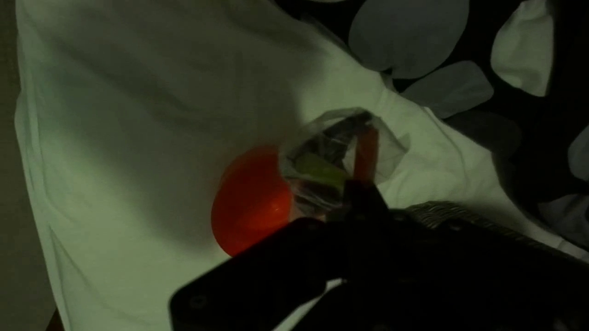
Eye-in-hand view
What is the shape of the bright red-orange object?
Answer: Rounded
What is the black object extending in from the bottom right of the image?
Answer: It is the gripper on which the camera is mounted.
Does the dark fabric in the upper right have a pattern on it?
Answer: Yes, the dark fabric has a pattern of lighter patches.
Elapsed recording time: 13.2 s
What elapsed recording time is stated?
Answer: The stated elapsed recording time is 13.2 s.
Estimate the real-world distance between the spot at pixel column 223, row 82 and the point near column 329, row 149. (Unit: m)
Answer: 0.178 meters
